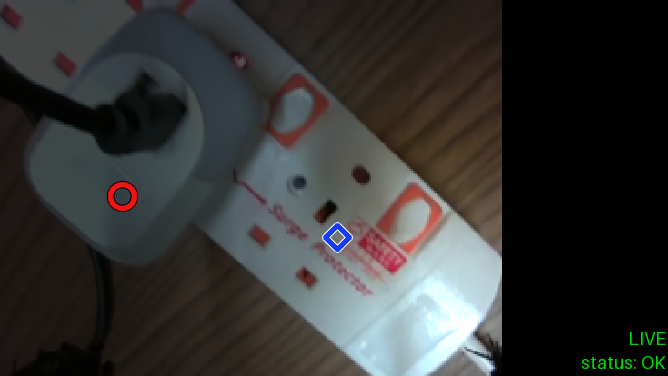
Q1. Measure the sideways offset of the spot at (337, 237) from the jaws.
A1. Right by 13 mm

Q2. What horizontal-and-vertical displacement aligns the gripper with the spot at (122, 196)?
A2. Left by 47 mm / up by 32 mm

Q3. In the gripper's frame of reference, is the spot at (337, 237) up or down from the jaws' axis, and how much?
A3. Up by 9 mm

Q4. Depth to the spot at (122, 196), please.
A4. ~109 mm

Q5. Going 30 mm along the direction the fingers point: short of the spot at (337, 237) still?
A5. Yes

